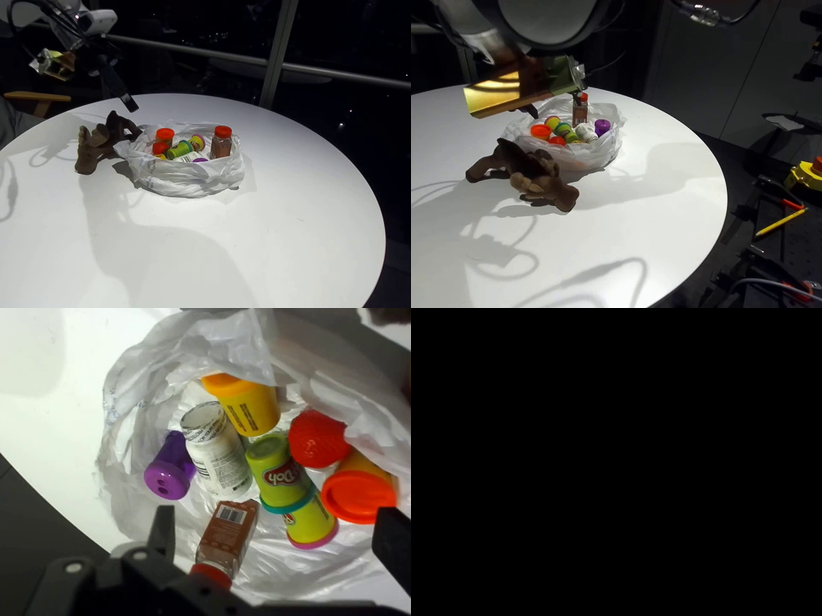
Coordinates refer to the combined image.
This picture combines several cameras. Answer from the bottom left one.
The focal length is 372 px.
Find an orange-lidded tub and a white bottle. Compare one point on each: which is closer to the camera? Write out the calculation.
Orange-lidded tub: pixel (358, 496), depth: about 26.7 cm
White bottle: pixel (217, 455), depth: about 30.9 cm
Compare the depths: 26.7 < 30.9
Closer to the camera: orange-lidded tub
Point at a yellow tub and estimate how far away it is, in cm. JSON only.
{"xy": [247, 407], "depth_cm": 25.7}
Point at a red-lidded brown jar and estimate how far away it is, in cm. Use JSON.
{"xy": [229, 532], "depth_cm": 37.6}
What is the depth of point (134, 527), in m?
0.391
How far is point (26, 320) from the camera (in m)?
0.345
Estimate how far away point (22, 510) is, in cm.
223.3
